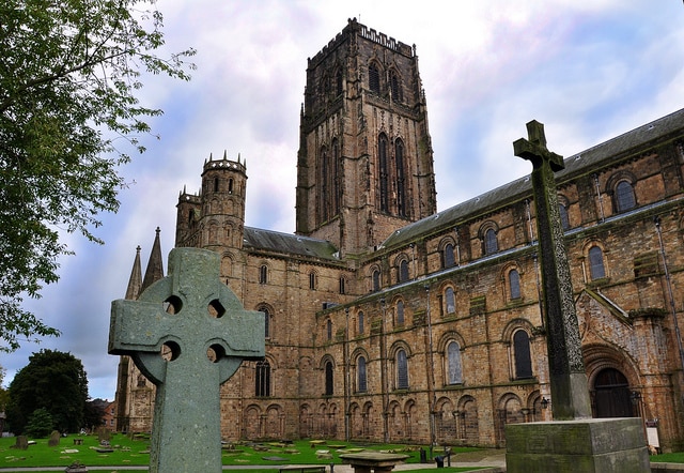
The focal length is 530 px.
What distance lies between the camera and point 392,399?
35125mm

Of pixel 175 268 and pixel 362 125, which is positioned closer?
pixel 175 268

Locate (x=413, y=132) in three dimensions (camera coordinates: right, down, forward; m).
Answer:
(7.79, -11.42, 57.88)

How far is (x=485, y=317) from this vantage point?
2969 cm

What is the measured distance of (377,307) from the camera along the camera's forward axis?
3844cm

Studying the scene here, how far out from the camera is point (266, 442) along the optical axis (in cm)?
3744

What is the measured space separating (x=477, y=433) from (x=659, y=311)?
12.6 meters

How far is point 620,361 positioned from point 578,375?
15.8 meters

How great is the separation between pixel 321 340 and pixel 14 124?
3500 cm

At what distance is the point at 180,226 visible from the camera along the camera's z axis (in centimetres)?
5066

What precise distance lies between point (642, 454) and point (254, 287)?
37330 millimetres

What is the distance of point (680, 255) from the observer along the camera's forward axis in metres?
22.0

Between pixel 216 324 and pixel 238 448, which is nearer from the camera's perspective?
pixel 216 324

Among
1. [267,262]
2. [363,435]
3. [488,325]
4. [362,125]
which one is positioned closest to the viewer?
[488,325]

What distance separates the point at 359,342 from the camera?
129ft

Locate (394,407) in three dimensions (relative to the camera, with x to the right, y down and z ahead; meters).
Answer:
(3.50, 11.28, 34.97)

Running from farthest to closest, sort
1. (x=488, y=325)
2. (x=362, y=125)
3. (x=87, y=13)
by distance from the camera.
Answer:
1. (x=362, y=125)
2. (x=488, y=325)
3. (x=87, y=13)

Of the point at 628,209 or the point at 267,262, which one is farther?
the point at 267,262

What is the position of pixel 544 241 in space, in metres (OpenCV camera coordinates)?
(3.26, 0.08, 8.49)

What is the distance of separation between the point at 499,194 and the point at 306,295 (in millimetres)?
18109

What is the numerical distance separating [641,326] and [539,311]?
21.3ft

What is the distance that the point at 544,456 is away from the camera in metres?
6.60

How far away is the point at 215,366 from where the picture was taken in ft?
16.4
